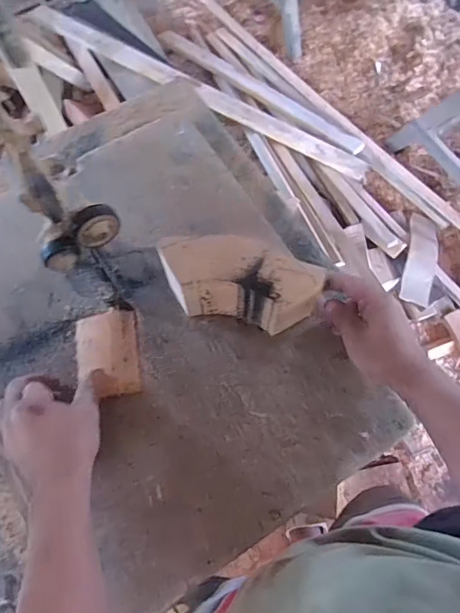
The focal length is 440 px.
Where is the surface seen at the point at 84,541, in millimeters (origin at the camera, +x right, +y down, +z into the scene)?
(-131, 212, 400)

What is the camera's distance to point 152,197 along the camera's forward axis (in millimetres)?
629

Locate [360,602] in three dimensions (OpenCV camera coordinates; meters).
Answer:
(0.096, 0.219, 0.328)

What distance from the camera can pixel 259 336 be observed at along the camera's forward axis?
0.545 metres

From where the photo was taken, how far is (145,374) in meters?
0.531

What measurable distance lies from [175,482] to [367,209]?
3.809ft

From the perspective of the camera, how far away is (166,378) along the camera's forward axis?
1.740 feet

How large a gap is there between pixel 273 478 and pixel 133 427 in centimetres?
16.8

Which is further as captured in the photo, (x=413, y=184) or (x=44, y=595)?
(x=413, y=184)

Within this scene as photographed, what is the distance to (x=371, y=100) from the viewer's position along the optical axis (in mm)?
1614

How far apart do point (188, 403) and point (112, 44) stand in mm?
1495

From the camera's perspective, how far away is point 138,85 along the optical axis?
5.183 ft

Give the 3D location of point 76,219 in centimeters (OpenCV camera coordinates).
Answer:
(-14.5, -8.2, 42.1)

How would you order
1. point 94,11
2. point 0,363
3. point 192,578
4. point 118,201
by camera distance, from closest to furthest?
point 192,578
point 0,363
point 118,201
point 94,11

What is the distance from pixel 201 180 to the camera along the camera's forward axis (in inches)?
24.97

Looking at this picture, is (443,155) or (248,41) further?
(248,41)

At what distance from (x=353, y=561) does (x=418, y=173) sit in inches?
55.33

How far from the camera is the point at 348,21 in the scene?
1667 millimetres

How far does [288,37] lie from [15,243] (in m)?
1.505

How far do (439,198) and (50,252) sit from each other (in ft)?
4.343

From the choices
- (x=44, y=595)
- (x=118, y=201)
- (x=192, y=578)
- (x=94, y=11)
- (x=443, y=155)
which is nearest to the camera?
(x=44, y=595)

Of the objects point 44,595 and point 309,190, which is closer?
point 44,595

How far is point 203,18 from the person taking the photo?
1.882 metres
